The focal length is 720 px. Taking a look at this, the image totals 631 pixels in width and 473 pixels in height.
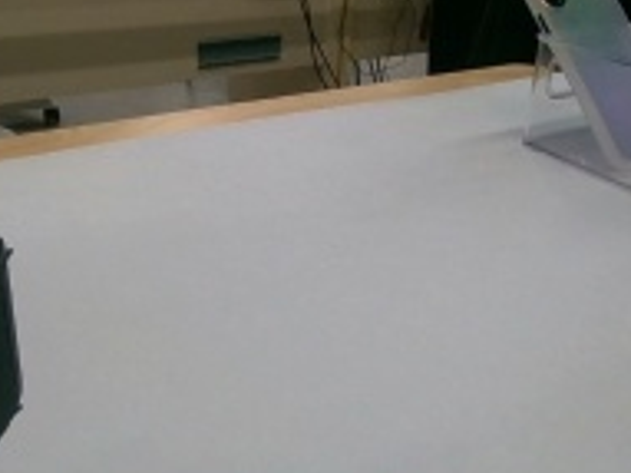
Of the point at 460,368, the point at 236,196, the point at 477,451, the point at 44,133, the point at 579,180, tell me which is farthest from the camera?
the point at 44,133

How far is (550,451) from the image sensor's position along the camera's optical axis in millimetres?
235

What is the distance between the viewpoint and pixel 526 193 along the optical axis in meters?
0.416

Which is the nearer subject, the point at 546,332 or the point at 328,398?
the point at 328,398

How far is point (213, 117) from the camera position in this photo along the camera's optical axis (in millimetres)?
557

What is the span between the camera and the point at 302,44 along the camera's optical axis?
1684mm

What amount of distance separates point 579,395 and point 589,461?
33mm

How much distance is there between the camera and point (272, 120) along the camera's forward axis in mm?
506

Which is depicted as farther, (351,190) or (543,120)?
(543,120)

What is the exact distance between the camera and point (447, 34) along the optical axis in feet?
4.939

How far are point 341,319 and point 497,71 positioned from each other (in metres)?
0.501

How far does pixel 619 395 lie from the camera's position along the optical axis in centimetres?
26.3

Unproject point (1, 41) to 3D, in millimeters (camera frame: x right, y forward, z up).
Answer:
(-602, 1334, 374)

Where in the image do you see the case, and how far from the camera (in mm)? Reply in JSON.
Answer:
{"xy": [593, 64], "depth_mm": 436}

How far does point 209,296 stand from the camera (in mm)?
305

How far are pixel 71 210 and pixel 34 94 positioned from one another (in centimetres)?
116.9

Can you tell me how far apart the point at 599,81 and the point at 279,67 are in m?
1.309

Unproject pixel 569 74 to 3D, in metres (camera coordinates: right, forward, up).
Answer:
(0.155, 0.442, 0.099)
